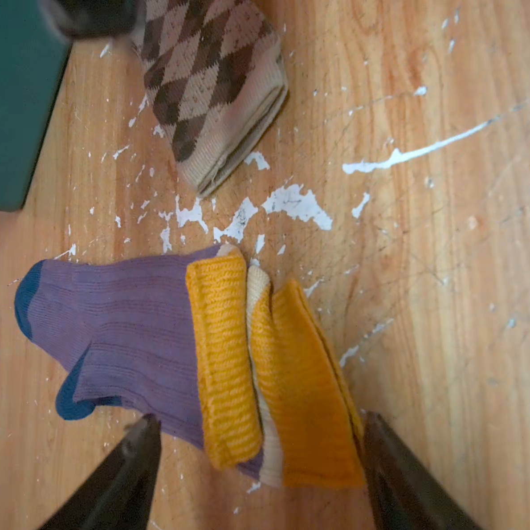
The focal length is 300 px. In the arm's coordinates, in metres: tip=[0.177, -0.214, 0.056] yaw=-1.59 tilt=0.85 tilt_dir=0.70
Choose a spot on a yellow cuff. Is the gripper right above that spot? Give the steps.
Yellow cuff: at (229, 352)
Going straight down, the gripper lands at: (306, 400)
Error right in the picture ≈ -0.025 m
Error up in the picture ≈ 0.018 m
Picture right, in the arm's axes = (cos(yaw), sin(yaw)) = (cos(-1.59), sin(-1.59)) = (-0.019, -1.000)
Picture up, in the arm's axes = (-sin(yaw), cos(yaw)) = (1.000, -0.019)
Move = error right × picture right + error up × picture up = -0.025 × (-0.019, -1.000) + 0.018 × (1.000, -0.019) = (0.018, 0.025) m
New position = tip + move = (0.177, -0.214) + (0.018, 0.025) = (0.195, -0.189) m
Length of the move = √(0.018² + 0.025²) = 0.031 m
Lined up (within 0.02 m)? 0.031 ≥ 0.02, so no
